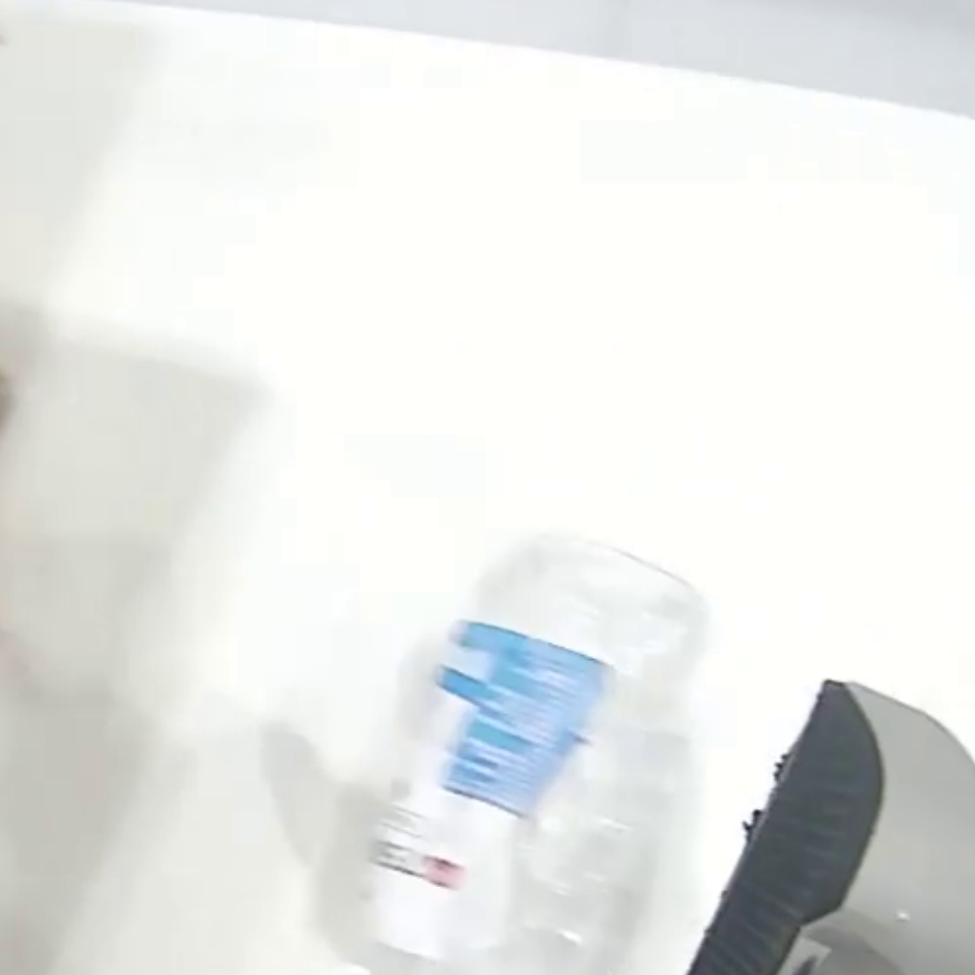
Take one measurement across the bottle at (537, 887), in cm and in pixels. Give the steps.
Actual size ~ 7.4 cm
Edge pixels: (375, 842), (638, 916)
Size in the image = sqrt((638 - 375)**2 + (916 - 842)**2) = 273 px
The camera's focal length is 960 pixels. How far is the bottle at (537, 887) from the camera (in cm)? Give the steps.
Distance from the camera = focal length * actual size / size in the image = 960 * 7.4 / 273 = 26.0 cm
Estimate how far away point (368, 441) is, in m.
0.320
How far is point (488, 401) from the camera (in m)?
0.315
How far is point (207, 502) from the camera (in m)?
0.325
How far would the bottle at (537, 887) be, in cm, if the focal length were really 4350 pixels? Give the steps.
Distance from the camera = focal length * actual size / size in the image = 4350 * 7.4 / 273 = 117.9 cm
